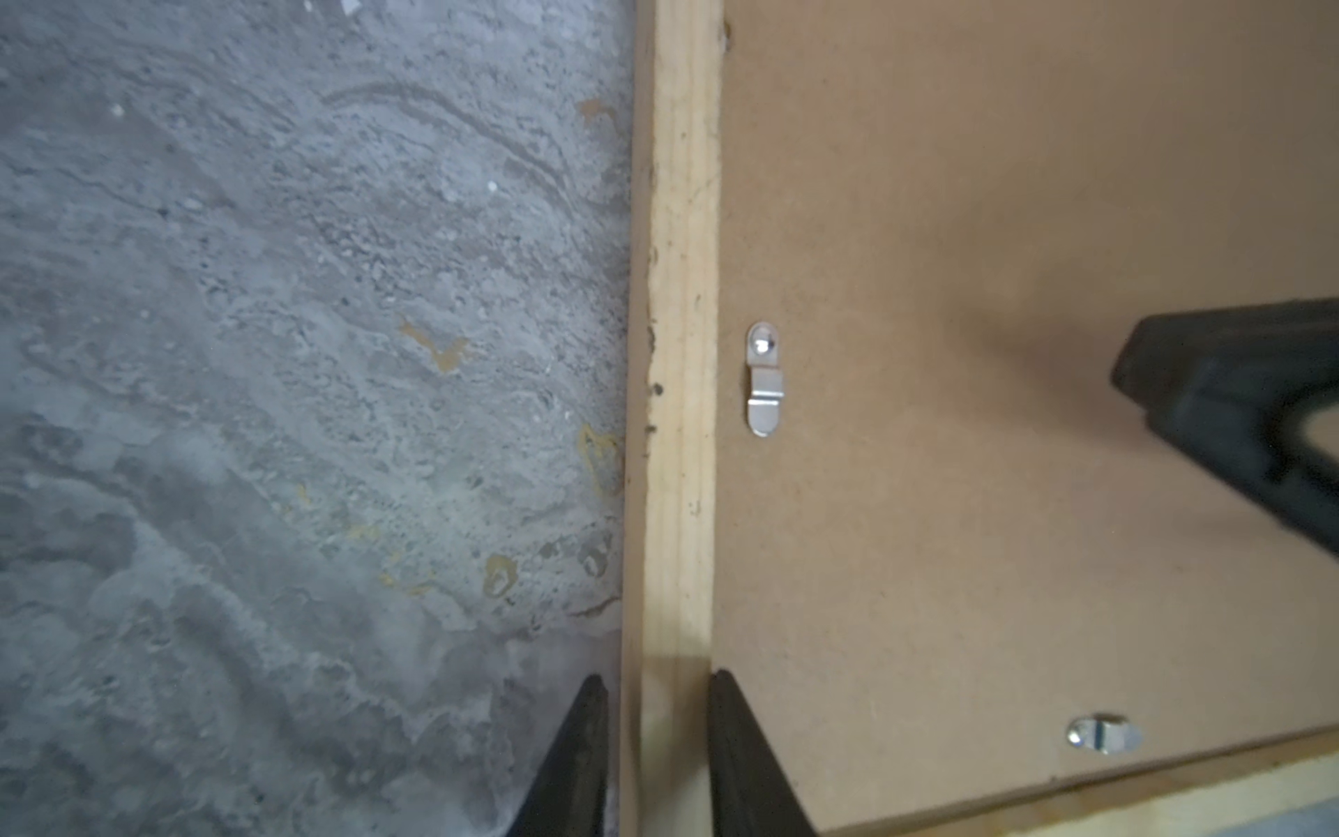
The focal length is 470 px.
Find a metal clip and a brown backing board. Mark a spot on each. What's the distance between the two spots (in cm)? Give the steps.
Metal clip: pixel (764, 356), depth: about 10.9 cm
Brown backing board: pixel (1001, 178), depth: about 12.4 cm
Offset in the image plane: about 8.1 cm
Depth offset = 12.4 - 10.9 = 1.5 cm
Distance = sqrt(offset in the image plane^2 + depth offset^2) = sqrt(8.1^2 + 1.5^2) = 8.2 cm
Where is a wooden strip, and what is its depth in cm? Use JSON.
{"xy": [676, 132], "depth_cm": 8.9}
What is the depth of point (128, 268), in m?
0.09
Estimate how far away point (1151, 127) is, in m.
0.14
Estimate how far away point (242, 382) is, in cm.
9.2
